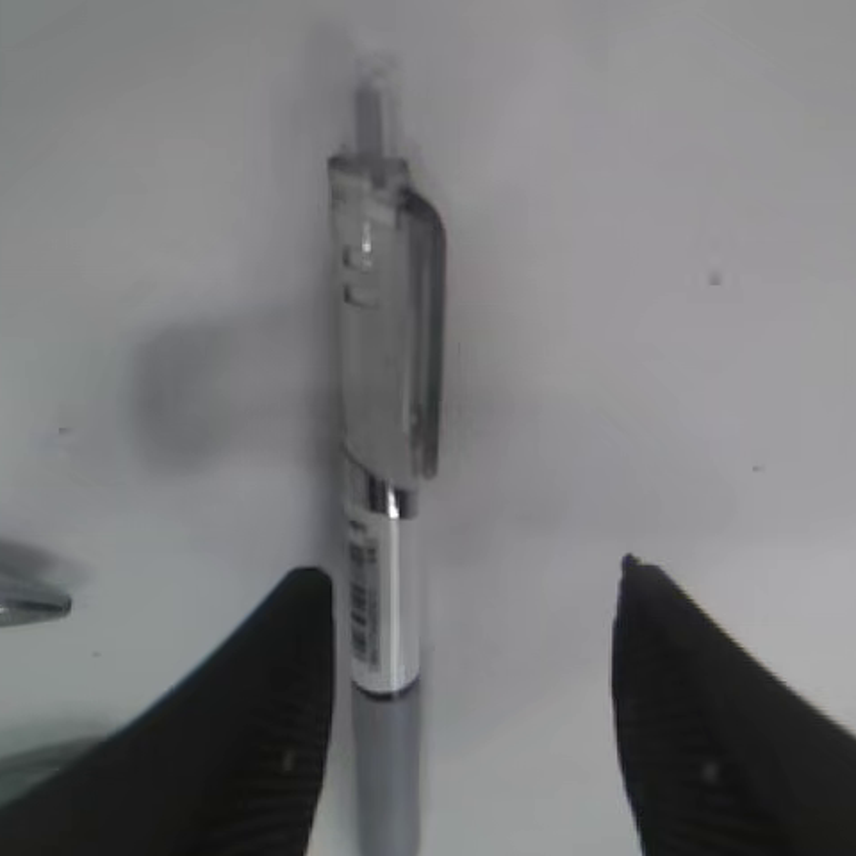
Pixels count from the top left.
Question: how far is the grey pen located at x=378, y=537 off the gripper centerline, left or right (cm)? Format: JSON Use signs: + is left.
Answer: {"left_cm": 1.5}

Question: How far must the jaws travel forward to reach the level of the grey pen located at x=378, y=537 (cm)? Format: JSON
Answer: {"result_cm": 1.6}

